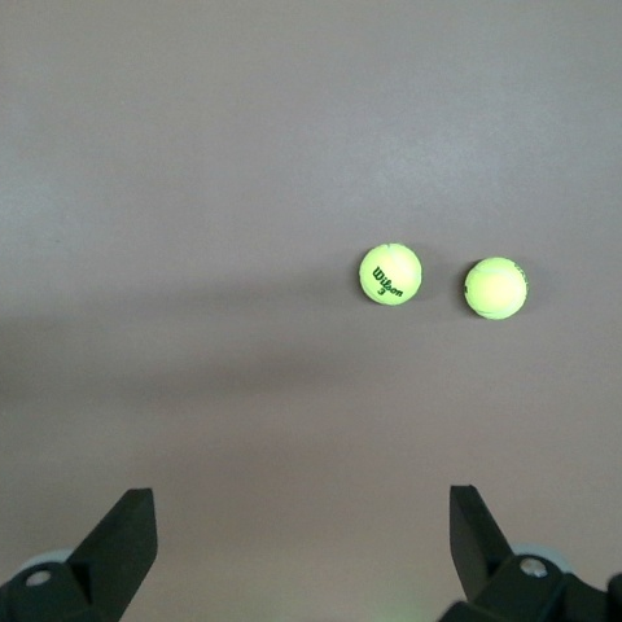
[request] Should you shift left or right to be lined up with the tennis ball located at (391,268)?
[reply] right
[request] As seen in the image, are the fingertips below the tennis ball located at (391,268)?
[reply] yes
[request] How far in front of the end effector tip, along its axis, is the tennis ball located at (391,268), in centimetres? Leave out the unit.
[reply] 36.8
